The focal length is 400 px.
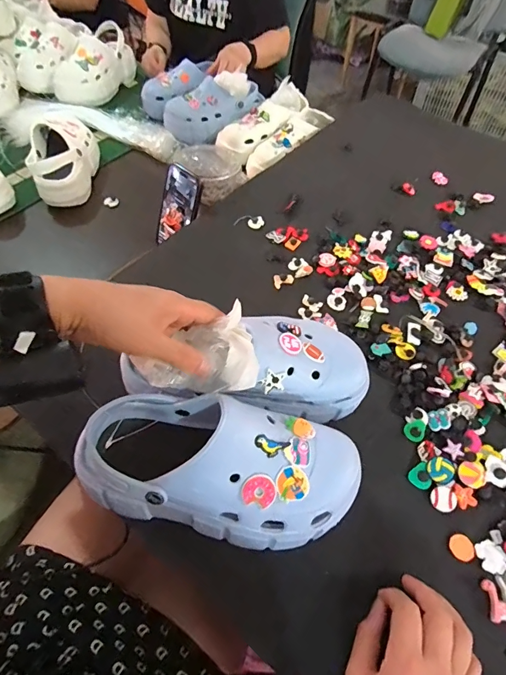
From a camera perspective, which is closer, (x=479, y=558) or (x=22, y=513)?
(x=479, y=558)

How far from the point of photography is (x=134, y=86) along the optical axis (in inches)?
45.87

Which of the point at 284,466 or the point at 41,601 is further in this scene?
the point at 41,601

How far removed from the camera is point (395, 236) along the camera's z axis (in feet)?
2.108

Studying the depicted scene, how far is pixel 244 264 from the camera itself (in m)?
0.595

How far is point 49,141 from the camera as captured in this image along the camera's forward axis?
2.745 feet

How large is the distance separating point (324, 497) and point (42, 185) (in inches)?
30.40

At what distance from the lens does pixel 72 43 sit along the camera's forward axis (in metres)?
1.037

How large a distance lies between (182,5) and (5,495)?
136.1 cm

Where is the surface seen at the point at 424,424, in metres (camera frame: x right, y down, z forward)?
(0.195, 0.099, 0.453)

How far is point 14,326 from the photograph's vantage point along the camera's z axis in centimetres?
28.4

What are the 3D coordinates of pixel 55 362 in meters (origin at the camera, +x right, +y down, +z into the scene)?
(-0.140, 0.018, 0.283)

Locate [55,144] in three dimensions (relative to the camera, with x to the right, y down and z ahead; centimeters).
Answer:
(-42.1, -41.1, 84.7)

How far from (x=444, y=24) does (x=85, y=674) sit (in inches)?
102.53

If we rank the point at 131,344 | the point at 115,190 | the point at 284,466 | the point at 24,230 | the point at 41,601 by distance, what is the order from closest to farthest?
the point at 131,344 < the point at 284,466 < the point at 41,601 < the point at 24,230 < the point at 115,190

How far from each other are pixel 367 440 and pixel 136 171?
0.769 meters

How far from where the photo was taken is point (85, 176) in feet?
2.693

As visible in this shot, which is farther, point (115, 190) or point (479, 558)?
point (115, 190)

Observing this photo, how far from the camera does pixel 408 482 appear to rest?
16.77 inches

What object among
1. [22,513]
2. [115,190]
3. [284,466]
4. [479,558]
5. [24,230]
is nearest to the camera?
[284,466]

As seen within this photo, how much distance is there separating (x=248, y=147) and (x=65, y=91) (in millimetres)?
531

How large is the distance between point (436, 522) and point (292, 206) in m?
0.507

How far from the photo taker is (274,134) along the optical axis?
2.962 ft
